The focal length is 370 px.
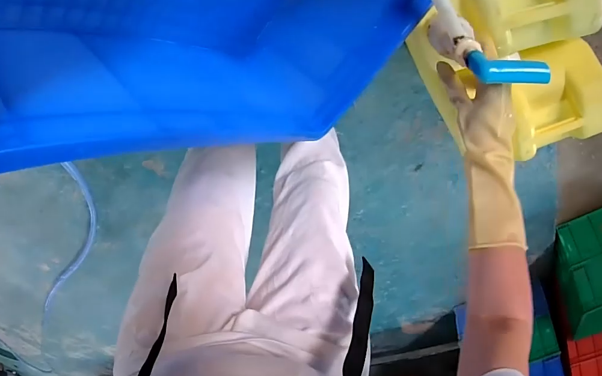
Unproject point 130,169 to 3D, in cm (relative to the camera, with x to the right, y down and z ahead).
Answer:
(-53.4, -7.1, 108.7)

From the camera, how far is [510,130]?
411 mm

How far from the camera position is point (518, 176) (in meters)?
1.107

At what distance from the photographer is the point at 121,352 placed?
0.397 metres

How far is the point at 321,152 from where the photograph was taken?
25.71 inches

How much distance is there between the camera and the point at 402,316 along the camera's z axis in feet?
6.045

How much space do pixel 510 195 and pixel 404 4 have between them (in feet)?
0.876

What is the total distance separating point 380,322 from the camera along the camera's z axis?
6.269 feet

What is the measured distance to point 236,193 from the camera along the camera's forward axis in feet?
2.029

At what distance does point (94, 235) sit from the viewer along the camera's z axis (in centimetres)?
132.0

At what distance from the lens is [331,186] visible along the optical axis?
1.911ft

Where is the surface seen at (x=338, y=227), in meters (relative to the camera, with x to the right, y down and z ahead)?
(0.056, 0.057, 0.547)

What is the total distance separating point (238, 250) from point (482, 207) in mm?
369

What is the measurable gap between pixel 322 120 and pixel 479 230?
240mm

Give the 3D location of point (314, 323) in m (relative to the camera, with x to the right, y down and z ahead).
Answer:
(0.021, 0.173, 0.455)
